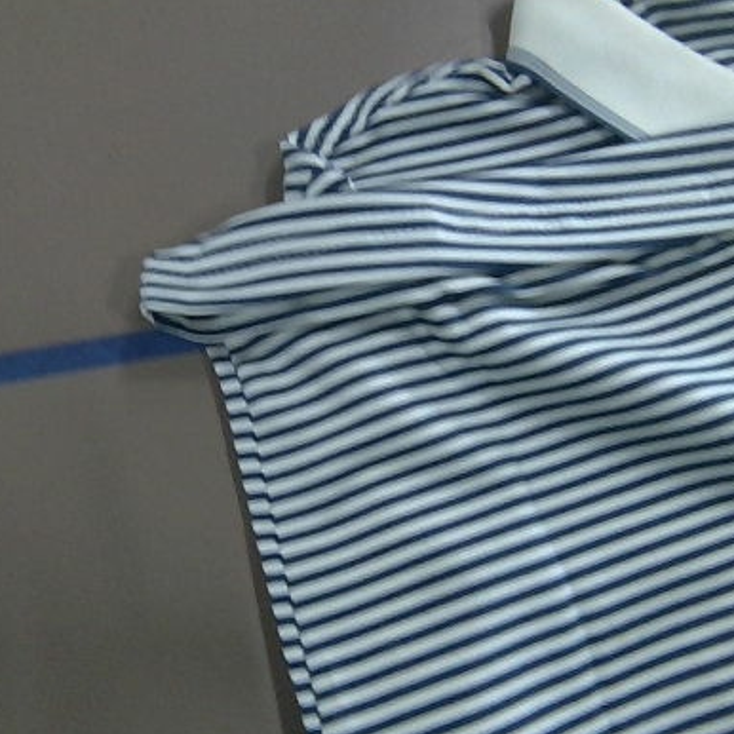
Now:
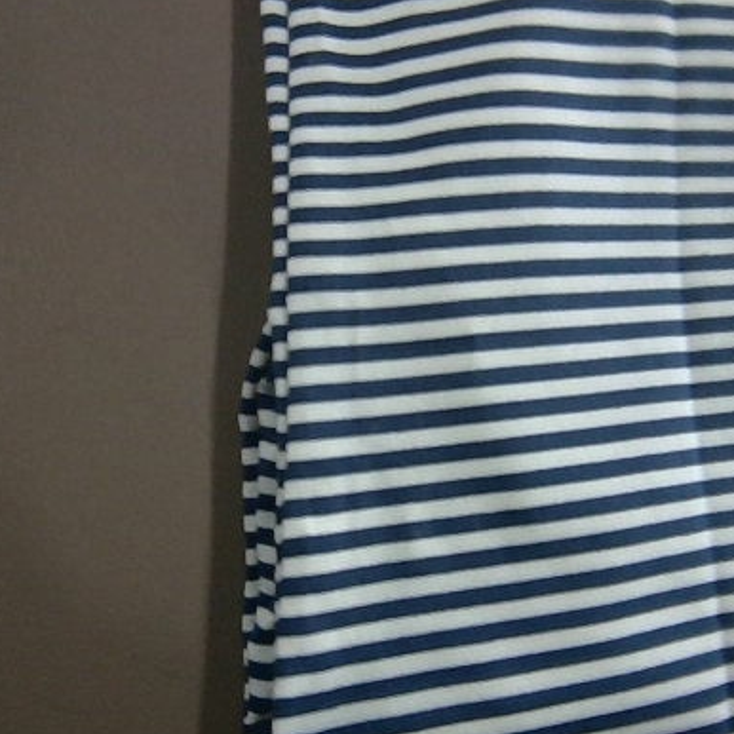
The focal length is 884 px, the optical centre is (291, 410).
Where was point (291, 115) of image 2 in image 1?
[326, 718]
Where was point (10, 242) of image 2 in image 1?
out of view
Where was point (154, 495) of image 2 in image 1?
out of view
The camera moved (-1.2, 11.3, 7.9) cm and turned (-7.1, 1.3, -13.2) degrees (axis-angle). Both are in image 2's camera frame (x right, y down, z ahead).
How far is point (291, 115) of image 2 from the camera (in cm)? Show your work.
Same point in image 1: (326, 718)
Lens distortion: small
With the camera's turn undone = (326, 718) rotated by (7.1, -1.3, 13.2) degrees = (249, 598)
Parallax in y = 598 - 115 = 483 px
Pixels from centre = 598 - 410 = 188 px
Depth = (focal length * move down - pixels from centre * move ahead) / parallax = (884 * 11.3 - 188 * 7.9) / 483 = (9989.2 - 1485.2) / 483 = 8504 / 483 = 17.6 cm
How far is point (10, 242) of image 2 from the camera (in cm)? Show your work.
Same point in image 1: out of view, so can't triangulate
Depth: about 17.1 cm
